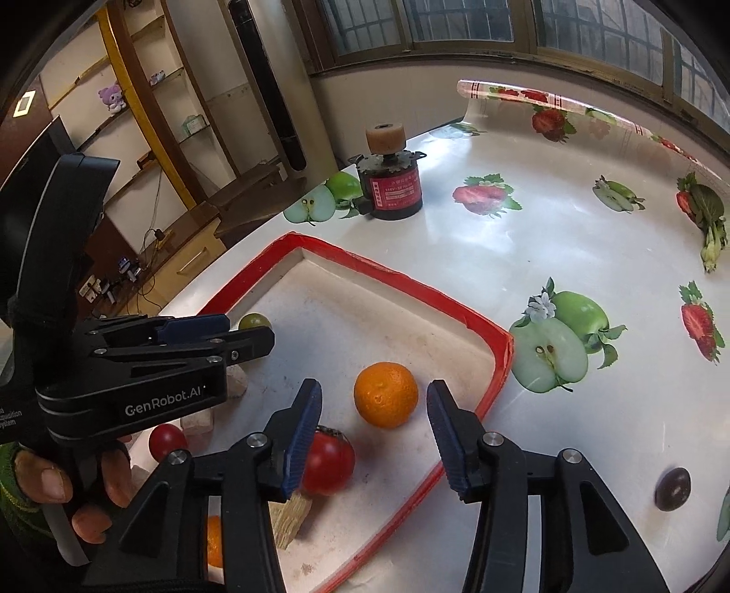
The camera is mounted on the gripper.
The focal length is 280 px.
[INFO] sensor-to-point (449, 371) distance: 163mm
[INFO] point (507, 133) behind point (436, 515) (depth): 229mm
[INFO] depth reading for point (329, 94): 1449mm
[INFO] closest between point (499, 149) and point (569, 178): point (569, 178)
[INFO] point (549, 164) camera range: 287mm
